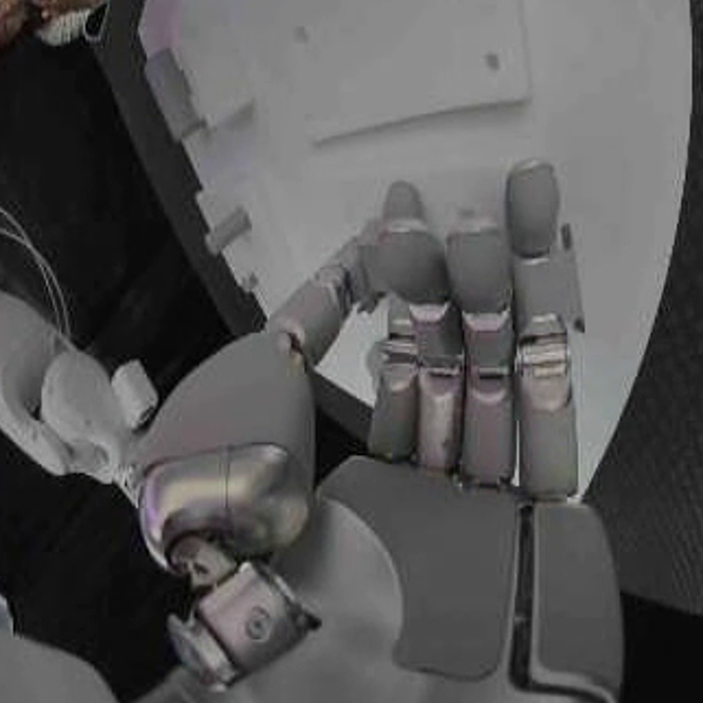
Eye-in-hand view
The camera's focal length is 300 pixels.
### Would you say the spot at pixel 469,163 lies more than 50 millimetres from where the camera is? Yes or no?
yes

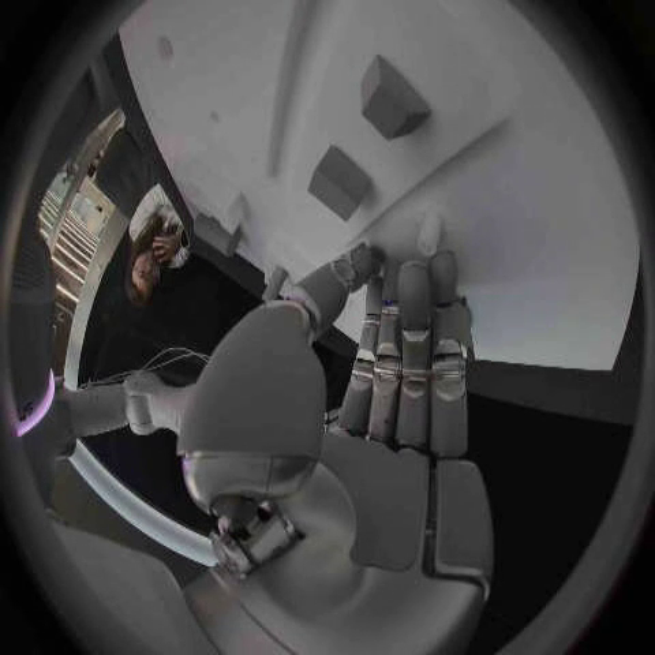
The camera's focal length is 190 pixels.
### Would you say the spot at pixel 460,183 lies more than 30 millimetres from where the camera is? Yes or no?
yes

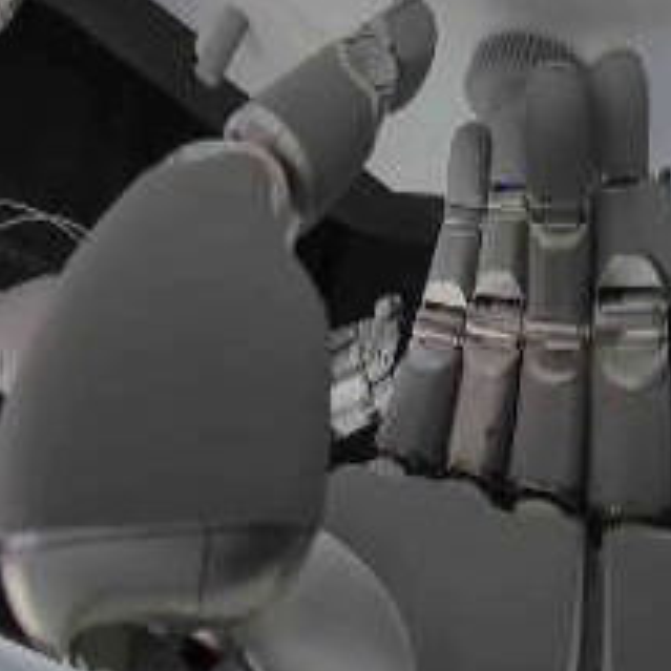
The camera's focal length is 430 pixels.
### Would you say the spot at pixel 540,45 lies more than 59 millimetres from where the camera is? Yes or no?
yes

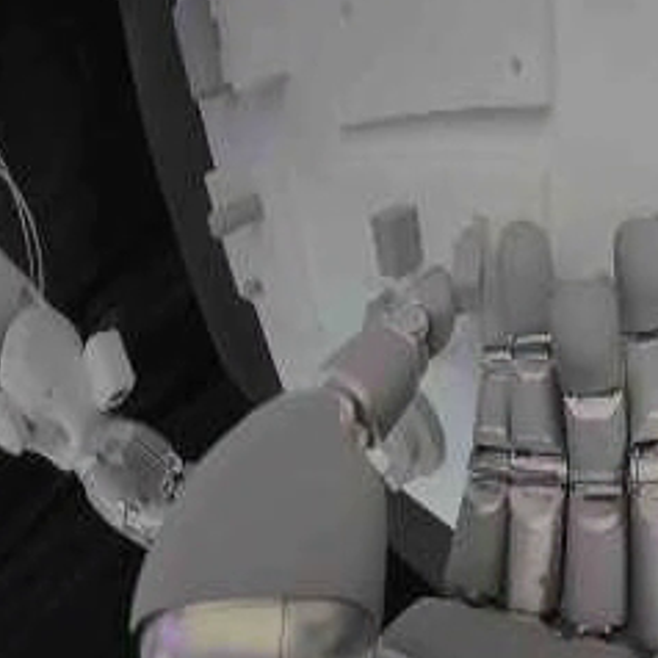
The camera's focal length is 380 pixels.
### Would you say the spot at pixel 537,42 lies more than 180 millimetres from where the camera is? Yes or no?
no

